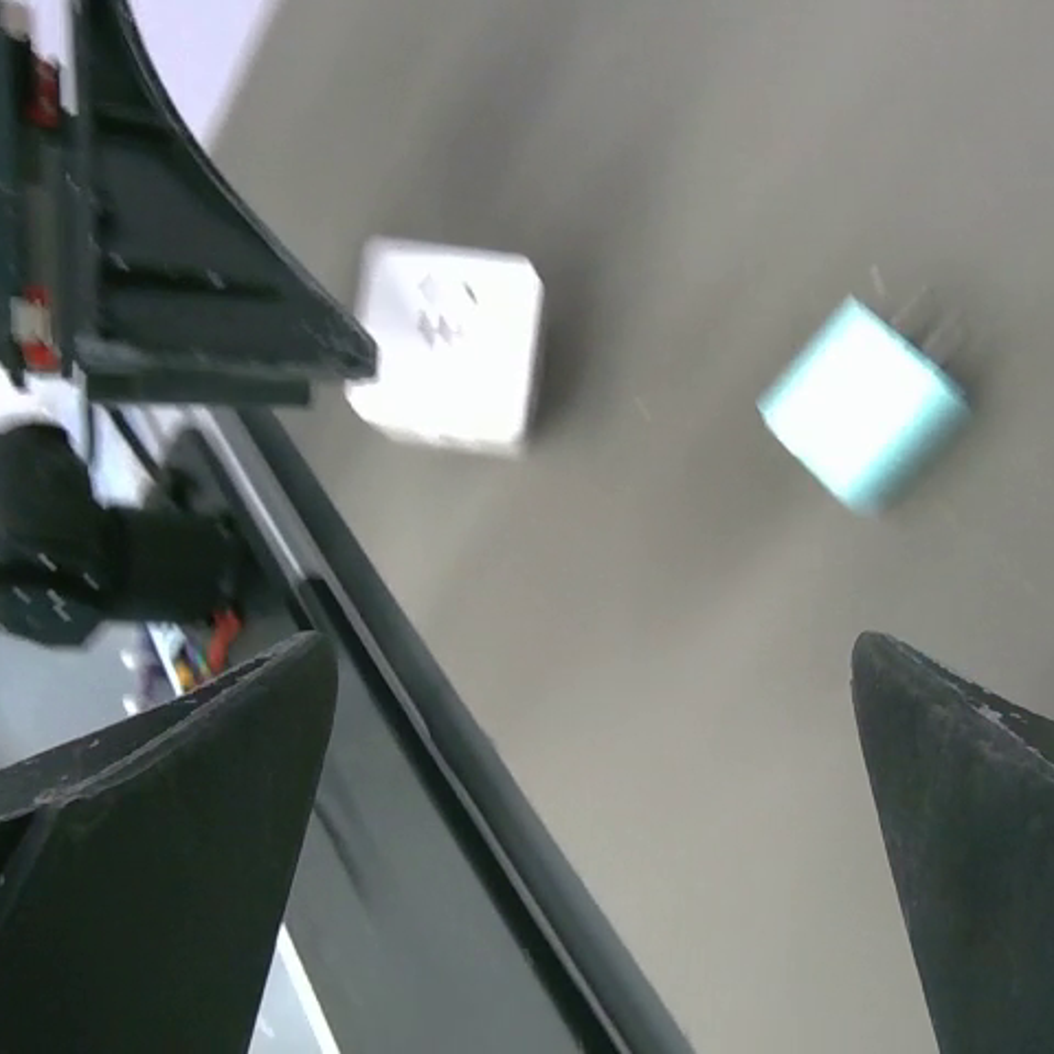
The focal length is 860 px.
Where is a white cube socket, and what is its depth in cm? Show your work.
Position in the image: (451, 312)
Endpoints: (435, 444), (457, 247)
Size in pixels = sqrt((457 - 435)^2 + (444 - 247)^2) = 198 px
Real size ≈ 6.9 cm
Depth = focal length * real size / size in pixels = 860 * 6.9 / 198 = 30.0 cm
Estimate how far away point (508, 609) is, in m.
0.349
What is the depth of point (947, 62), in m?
0.263
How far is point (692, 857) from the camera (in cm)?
28.8
